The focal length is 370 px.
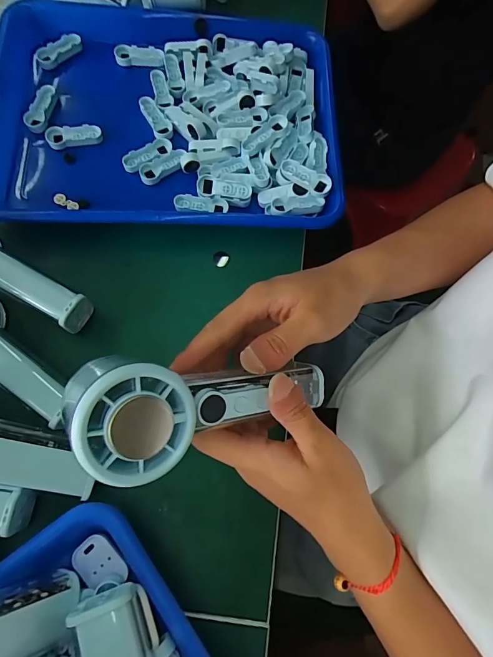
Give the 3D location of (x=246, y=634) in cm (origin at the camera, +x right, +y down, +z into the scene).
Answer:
(0.0, 21.3, 26.1)

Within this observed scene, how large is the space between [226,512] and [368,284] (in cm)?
20.3

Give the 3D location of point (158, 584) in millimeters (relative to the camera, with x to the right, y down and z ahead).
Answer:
(-59, 173, 253)

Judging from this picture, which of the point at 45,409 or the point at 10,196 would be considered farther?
the point at 10,196

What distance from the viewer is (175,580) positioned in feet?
0.893

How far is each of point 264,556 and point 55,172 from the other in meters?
0.378

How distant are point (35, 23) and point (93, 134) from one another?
0.128 m

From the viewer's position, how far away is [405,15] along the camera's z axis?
421mm

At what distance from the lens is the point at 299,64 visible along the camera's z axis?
408 mm

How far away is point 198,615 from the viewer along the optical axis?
0.265 m

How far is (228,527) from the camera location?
290 mm

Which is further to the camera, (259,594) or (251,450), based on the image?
(259,594)

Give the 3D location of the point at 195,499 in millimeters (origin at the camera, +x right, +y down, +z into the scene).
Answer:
(-40, 134, 292)

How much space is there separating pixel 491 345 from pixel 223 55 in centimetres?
37.7

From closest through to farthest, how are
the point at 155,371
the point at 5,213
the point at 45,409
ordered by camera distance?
1. the point at 155,371
2. the point at 45,409
3. the point at 5,213

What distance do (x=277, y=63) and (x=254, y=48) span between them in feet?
0.104

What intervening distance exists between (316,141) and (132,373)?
30.0cm

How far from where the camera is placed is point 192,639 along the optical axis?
24.1cm

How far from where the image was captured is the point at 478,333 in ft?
0.898

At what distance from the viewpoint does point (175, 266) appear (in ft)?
1.152

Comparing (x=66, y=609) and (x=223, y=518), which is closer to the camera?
(x=66, y=609)

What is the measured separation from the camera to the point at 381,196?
2.509 ft

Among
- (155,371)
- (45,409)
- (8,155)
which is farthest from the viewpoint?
(8,155)
